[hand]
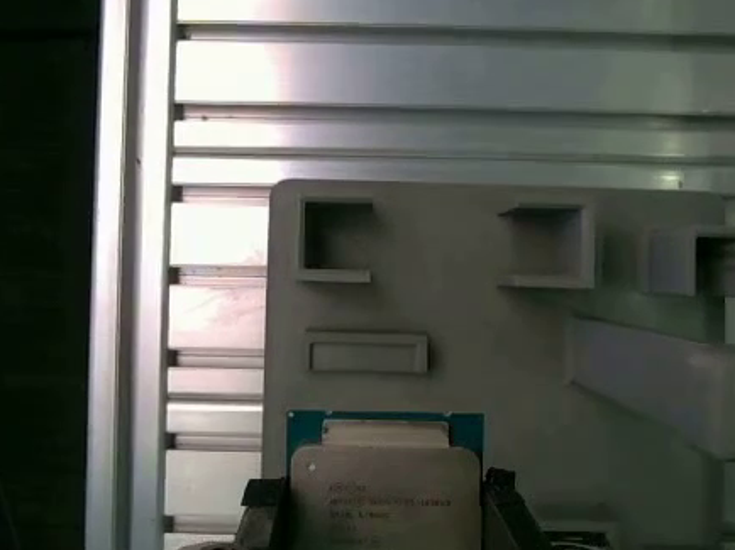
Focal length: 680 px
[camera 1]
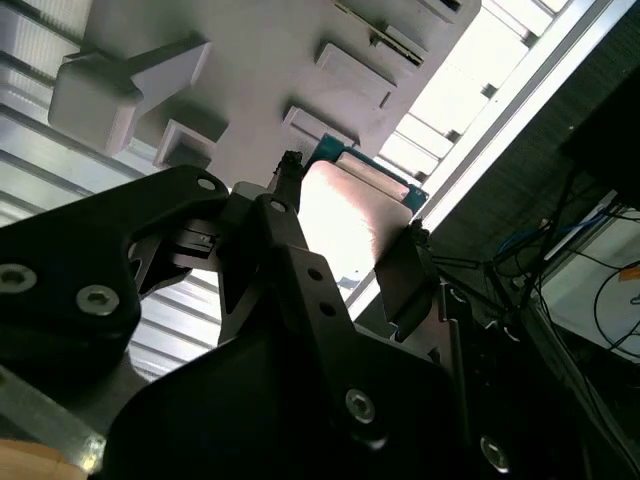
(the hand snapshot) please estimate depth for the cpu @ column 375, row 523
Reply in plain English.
The cpu @ column 375, row 523 lies at roughly 15.2 centimeters from the camera.

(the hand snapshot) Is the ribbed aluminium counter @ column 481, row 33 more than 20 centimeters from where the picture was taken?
Yes.

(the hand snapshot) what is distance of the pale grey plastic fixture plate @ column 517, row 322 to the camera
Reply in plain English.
The camera is separated from the pale grey plastic fixture plate @ column 517, row 322 by 32.2 centimeters.

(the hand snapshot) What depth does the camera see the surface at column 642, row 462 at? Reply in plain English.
The image puts the surface at column 642, row 462 at a depth of 32.6 centimeters.

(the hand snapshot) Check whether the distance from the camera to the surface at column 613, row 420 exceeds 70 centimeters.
No.

